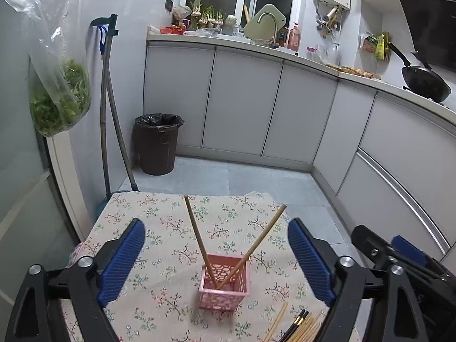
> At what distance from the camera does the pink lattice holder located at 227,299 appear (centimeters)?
27.8 cm
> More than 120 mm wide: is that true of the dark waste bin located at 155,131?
yes
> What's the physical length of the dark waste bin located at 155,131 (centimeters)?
36.9 cm
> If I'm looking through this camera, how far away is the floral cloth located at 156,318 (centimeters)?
27.3 cm
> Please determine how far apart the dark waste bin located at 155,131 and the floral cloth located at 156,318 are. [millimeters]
863 mm
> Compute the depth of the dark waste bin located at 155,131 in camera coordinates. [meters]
0.974 m
